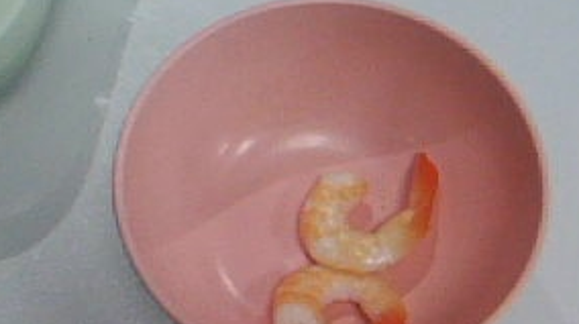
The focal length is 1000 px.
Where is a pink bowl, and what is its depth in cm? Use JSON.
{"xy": [298, 88], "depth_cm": 35.6}
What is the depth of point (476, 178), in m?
0.339
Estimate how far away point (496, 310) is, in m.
0.286
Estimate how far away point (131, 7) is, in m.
0.413
